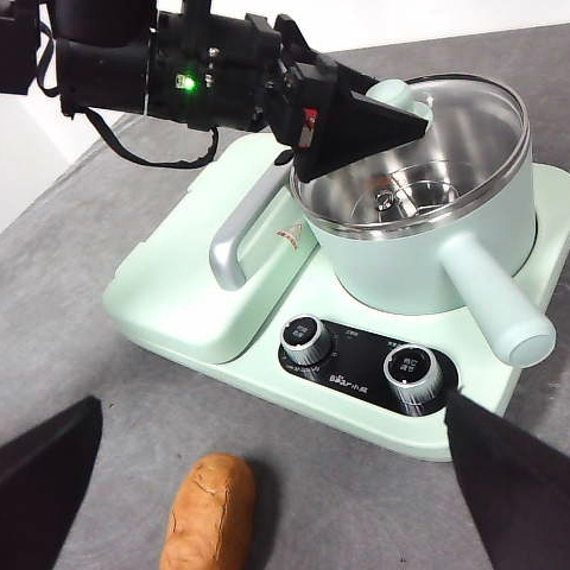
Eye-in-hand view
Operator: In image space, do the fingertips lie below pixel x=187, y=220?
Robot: Yes.
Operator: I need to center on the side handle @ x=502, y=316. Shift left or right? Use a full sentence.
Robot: Compared with the jaws, the side handle @ x=502, y=316 is off to the right.
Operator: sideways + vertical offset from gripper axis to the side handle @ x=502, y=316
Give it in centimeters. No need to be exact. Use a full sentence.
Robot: The alignment correction needed for the side handle @ x=502, y=316 in the end effector's frame is 12 centimetres to the right and 4 centimetres down.
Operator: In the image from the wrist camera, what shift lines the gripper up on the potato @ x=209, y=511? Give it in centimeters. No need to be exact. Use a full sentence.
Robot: To line the gripper up with the potato @ x=209, y=511, it should move 4 centimetres to the left and 20 centimetres down.
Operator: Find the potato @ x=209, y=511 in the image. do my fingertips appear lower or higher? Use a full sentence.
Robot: The fingertips are higher in the image.
